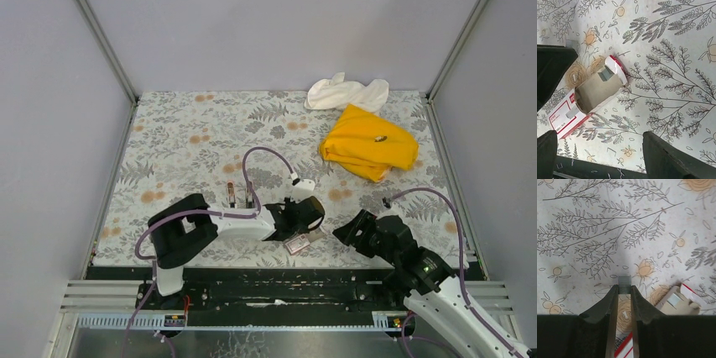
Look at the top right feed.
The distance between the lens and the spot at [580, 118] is 25.5 centimetres.
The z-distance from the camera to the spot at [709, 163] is 19.0 centimetres.
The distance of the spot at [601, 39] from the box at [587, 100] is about 6.9 centimetres.
